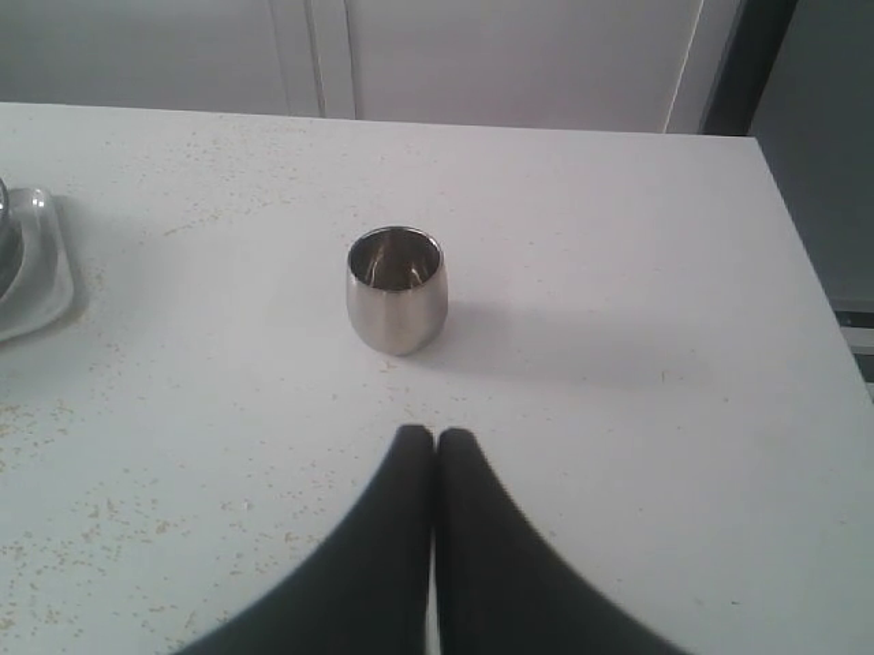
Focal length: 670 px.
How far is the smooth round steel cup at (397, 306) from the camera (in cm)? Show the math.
Real span ≈ 9.4 cm
Edge pixels: (397, 227), (397, 355)
Span in pixels = 355 - 227 = 128 px
Depth = focal length * real span / span in pixels = 670 * 9.4 / 128 = 49.2 cm
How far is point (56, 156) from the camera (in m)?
0.690
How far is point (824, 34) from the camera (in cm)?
96.3
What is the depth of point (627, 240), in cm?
58.9
